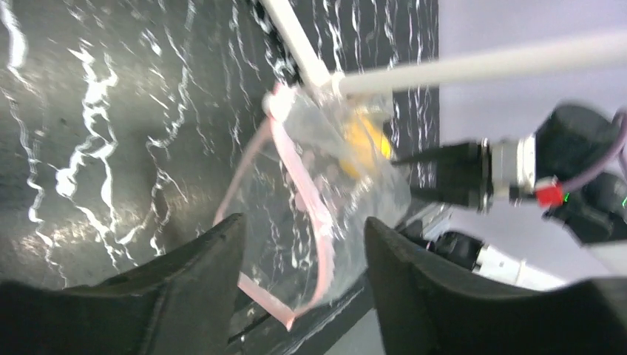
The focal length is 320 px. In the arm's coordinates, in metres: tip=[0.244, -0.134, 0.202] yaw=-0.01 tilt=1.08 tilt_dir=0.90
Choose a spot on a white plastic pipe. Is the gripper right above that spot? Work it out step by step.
White plastic pipe: at (593, 51)
Spot straight below the gripper: (138, 184)
Gap right in the image ~ 0.216 m
Gap up in the image ~ 0.104 m
Image right, in the arm's axes = (cos(yaw), sin(yaw)) = (cos(-0.01), sin(-0.01)) = (1.000, -0.010)
Image up, in the arm's axes = (-sin(yaw), cos(yaw)) = (0.010, 1.000)
Move = gap right * image right + gap up * image up = 0.216 * (1.000, -0.010) + 0.104 * (0.010, 1.000) = (0.217, 0.102) m
New position = tip + move = (0.244, -0.134) + (0.217, 0.102) = (0.461, -0.032) m
Length of the move = sqrt(0.217**2 + 0.102**2) = 0.240 m
Lined up (within 0.02 m)? 0.240 >= 0.02, so no
